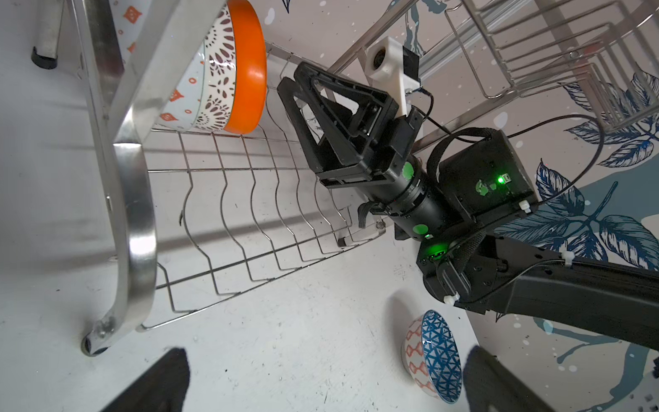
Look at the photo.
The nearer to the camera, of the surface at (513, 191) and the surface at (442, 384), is the surface at (513, 191).
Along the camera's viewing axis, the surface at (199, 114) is 0.224 m out.
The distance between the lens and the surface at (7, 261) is 0.185 m.
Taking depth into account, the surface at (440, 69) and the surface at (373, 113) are 0.664 m apart.
